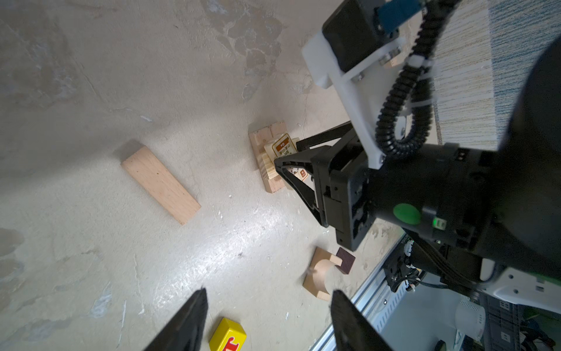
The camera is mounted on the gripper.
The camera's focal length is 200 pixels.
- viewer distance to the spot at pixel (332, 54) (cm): 12.0
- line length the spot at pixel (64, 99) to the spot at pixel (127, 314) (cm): 18.5
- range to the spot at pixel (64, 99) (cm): 15.8
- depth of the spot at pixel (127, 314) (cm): 18.4
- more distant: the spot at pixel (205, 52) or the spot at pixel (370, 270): spot at pixel (370, 270)
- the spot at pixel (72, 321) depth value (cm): 16.4
